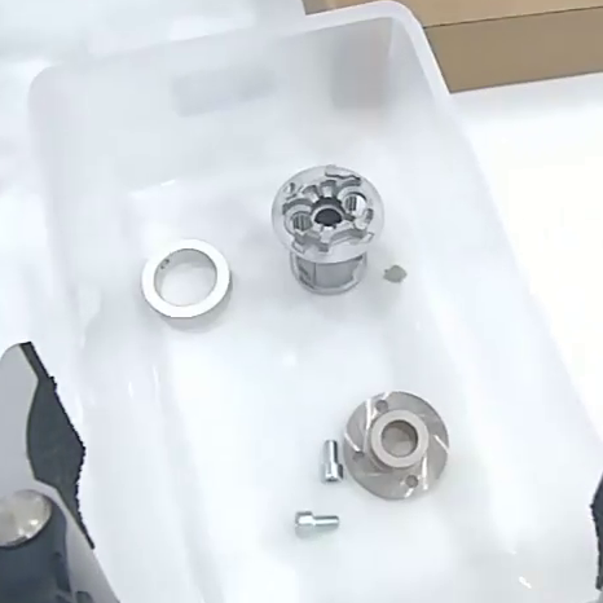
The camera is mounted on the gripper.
- Suppose the image is cut down the middle and the two halves trade places. Would the flange then sit in the right-hand half?
- no
- If the left and right halves of the photo were swapped, would the flange end up in the right half?
- no
